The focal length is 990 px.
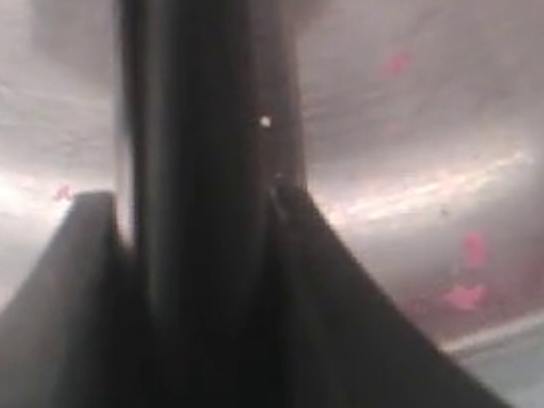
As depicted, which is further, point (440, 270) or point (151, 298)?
point (440, 270)

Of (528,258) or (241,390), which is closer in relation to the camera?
(241,390)

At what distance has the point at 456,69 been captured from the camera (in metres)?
0.140

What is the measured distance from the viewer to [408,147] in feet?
0.460

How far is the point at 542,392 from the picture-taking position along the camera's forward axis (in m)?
0.150

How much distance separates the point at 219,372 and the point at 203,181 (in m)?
0.019

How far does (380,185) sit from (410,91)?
14 mm

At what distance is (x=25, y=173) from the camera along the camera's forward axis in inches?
5.66

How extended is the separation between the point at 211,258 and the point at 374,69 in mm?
49

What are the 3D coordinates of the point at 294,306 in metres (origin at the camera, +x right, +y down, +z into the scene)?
(0.002, 0.010, 0.102)

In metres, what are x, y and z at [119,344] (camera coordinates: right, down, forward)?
(-0.016, 0.015, 0.106)

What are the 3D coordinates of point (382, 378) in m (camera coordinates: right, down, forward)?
(0.009, 0.014, 0.086)

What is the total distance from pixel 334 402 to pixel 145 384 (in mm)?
27

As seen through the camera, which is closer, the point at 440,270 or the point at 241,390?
the point at 241,390

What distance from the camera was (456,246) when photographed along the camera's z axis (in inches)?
5.39

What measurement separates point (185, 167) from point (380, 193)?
4.3 cm

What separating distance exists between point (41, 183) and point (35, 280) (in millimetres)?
38

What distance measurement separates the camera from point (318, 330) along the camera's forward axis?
0.095 m

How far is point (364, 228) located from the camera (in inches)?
5.49

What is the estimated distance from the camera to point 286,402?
10.8cm

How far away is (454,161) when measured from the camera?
0.139m
